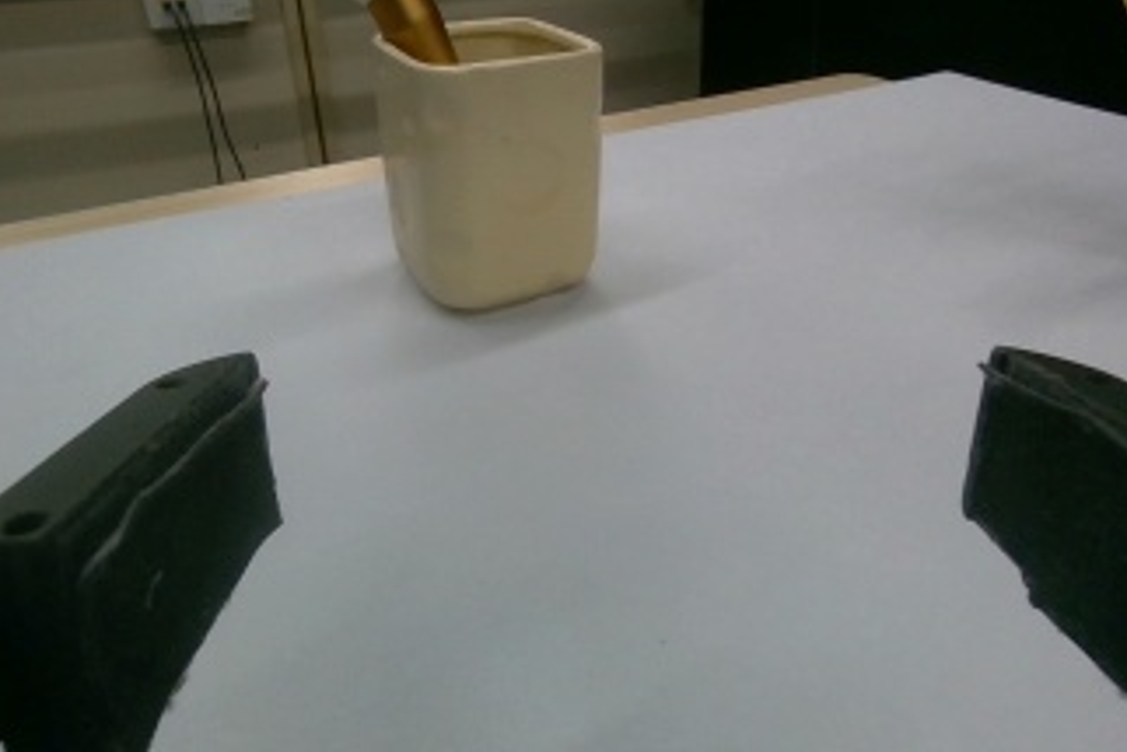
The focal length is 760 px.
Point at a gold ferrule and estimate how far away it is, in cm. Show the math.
Position in the image: (404, 12)
Edge pixels: (389, 40), (439, 15)
Size in pixels = √((439 - 389)² + (40 - 15)²) = 56 px
Actual size ≈ 2.3 cm
Depth = focal length · actual size / size in pixels = 760 · 2.3 / 56 = 31.2 cm
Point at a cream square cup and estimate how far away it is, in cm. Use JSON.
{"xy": [488, 120], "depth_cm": 29.2}
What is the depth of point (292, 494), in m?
0.248
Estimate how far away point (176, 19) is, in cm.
128.4
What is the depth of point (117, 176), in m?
1.355
